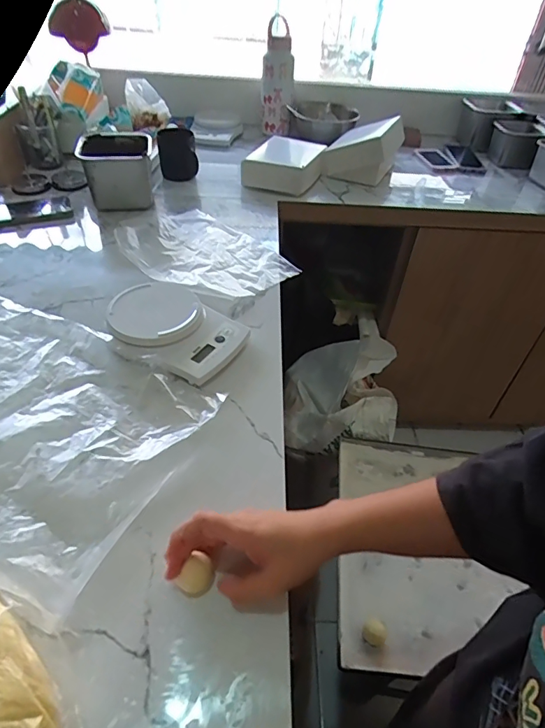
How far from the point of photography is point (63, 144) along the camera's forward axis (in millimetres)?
979

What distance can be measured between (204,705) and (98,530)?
17.5cm

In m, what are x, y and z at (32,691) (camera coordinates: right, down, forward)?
(-0.166, 0.226, 0.309)

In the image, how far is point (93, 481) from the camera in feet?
1.478

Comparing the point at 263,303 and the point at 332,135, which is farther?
the point at 332,135

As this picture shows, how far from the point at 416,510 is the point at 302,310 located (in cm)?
87.6

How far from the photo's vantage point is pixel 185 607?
38.5 cm

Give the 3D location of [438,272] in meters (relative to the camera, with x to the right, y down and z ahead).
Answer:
(0.436, -0.240, 1.161)

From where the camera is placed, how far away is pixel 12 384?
55.1cm

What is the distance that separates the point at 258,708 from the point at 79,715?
130 mm

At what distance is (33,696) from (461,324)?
1.267 m

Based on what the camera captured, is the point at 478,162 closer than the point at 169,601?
No

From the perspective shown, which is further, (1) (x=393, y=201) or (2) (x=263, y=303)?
(1) (x=393, y=201)

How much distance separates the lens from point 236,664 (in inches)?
14.20

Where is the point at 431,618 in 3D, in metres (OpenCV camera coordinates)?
(0.253, 0.405, 0.705)

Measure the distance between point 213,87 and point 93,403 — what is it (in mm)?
1000

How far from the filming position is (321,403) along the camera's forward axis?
104.0 centimetres

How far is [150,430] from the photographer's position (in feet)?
1.672

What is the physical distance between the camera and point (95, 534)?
0.423 m

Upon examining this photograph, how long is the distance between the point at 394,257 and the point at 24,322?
0.870 m

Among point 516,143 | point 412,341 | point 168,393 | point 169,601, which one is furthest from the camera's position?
point 412,341

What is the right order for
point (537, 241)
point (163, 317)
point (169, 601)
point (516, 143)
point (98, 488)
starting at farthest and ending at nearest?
1. point (516, 143)
2. point (537, 241)
3. point (163, 317)
4. point (98, 488)
5. point (169, 601)

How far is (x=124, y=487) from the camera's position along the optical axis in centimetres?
44.9
